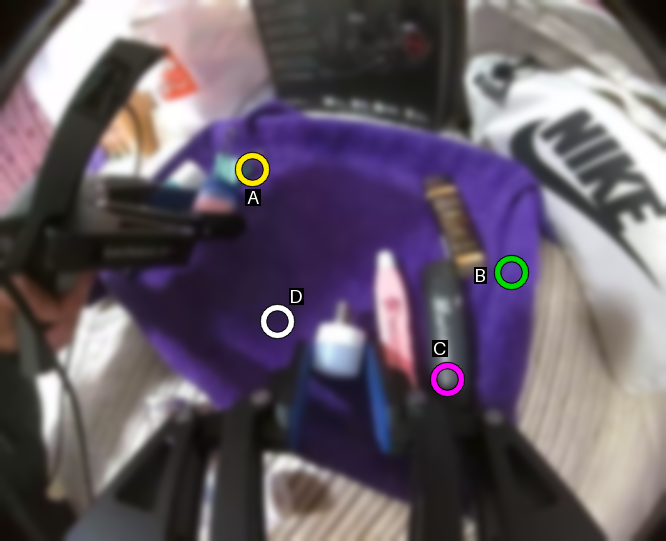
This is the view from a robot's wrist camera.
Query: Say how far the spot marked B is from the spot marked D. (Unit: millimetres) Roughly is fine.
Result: 134
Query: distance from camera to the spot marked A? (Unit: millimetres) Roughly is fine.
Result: 215
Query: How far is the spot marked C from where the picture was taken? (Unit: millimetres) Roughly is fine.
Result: 104
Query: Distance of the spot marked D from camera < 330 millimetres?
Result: yes
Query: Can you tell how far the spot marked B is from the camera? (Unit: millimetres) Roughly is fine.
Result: 114
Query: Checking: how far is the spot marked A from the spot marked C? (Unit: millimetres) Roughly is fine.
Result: 229
